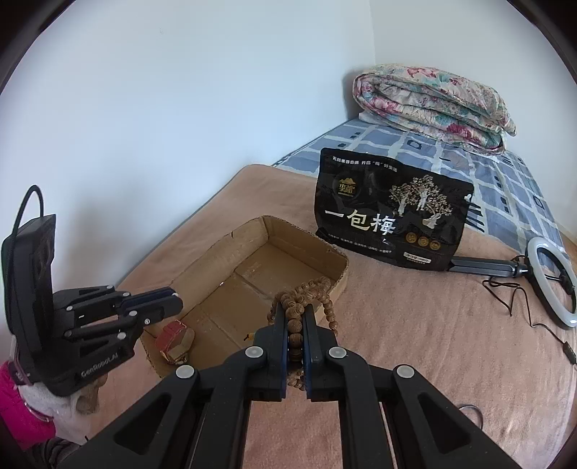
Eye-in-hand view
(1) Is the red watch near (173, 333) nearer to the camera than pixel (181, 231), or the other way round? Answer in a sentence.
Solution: Pretty sure it's the red watch near (173, 333).
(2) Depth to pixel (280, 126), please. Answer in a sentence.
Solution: It's about 60.4 cm away.
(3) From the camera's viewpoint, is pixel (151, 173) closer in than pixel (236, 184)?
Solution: Yep
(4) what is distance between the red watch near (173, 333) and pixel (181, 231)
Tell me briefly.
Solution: Close to 27.7 cm.
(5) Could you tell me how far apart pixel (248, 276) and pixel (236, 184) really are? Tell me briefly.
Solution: About 28.5 cm apart.
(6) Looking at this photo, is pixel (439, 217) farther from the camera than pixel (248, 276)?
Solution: Nope
